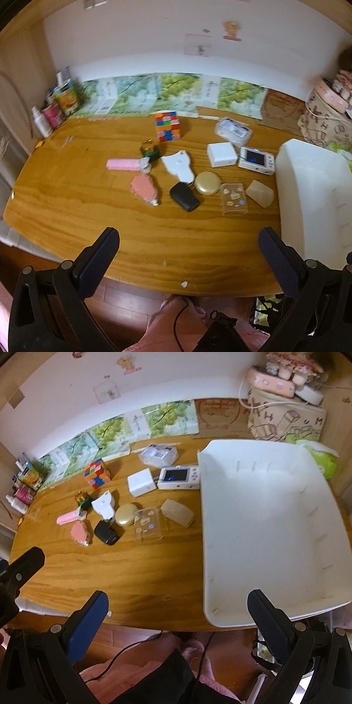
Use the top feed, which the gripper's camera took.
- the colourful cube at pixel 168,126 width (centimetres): 5.6
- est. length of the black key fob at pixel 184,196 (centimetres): 5.9
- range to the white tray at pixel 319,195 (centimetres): 33.8
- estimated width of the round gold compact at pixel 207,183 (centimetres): 5.2
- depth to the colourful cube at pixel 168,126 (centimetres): 37.2
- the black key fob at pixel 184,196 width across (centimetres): 3.8
